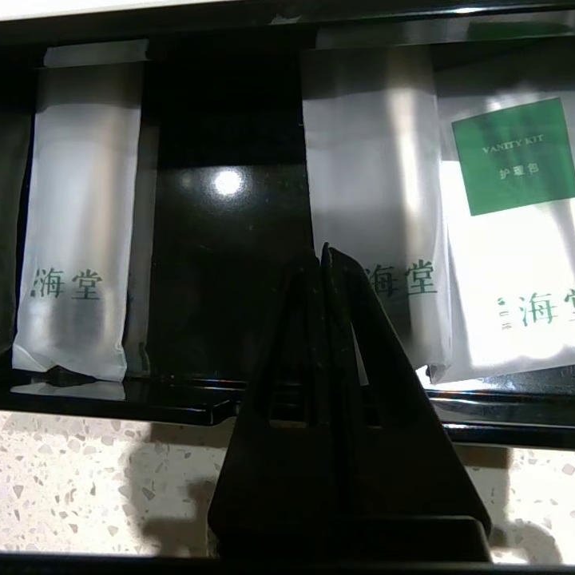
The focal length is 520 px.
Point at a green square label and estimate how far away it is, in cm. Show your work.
Pixel: (513, 144)
Endpoints: (506, 108), (525, 205)
Size in pixels = √((525 − 506)² + (205 − 108)²) = 99 px
True size ≈ 2.7 cm
Distance from the camera = focal length × true size ÷ size in pixels = 520 × 2.7 ÷ 99 = 14.2 cm
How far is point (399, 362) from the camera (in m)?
0.095
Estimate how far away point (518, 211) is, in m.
0.141
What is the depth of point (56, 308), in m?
0.156
